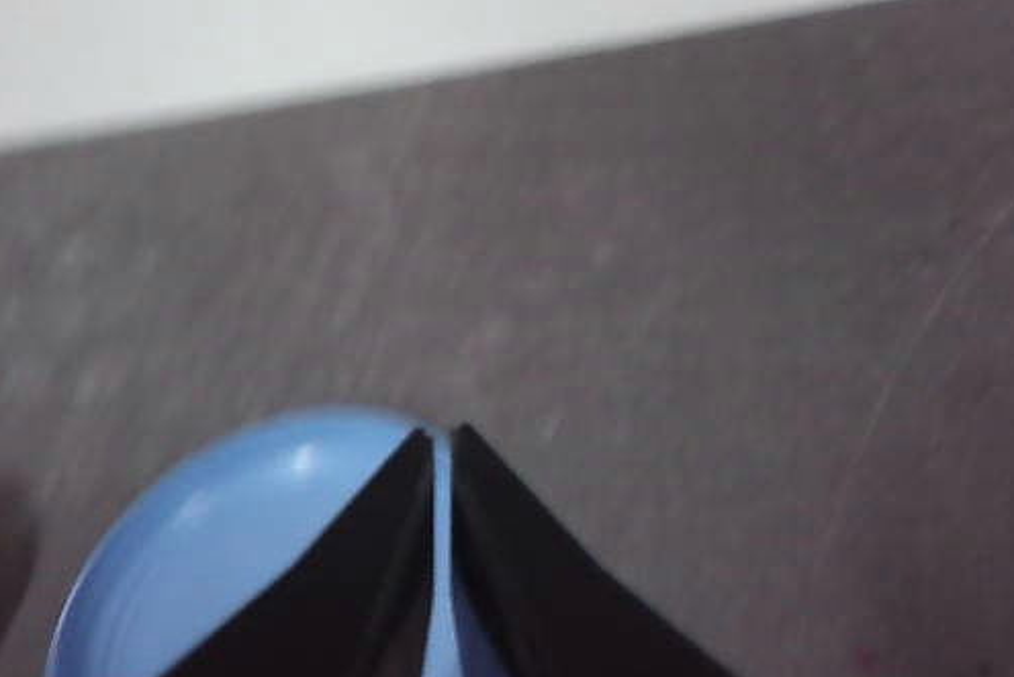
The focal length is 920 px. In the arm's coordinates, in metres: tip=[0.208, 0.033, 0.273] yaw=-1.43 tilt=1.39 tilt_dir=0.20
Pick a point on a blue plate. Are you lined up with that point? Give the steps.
Blue plate: pixel (227, 520)
Spot straight below the gripper: below the image
Error right in the image ≈ -0.177 m
Error up in the image ≈ 0.221 m
Image right, in the arm's axes = (cos(yaw), sin(yaw)) = (cos(-1.43), sin(-1.43)) = (0.140, -0.990)
Image up, in the arm's axes = (-sin(yaw), cos(yaw)) = (0.990, 0.140)
Move = error right · image right + error up · image up = -0.177 · (0.140, -0.990) + 0.221 · (0.990, 0.140) = (0.194, 0.206) m
Target = tip + move = (0.208, 0.033) + (0.194, 0.206) = (0.402, 0.239) m
Length of the move = √(0.194² + 0.206²) = 0.283 m
Lined up (within 0.02 m)? 0.283 ≥ 0.02, so no
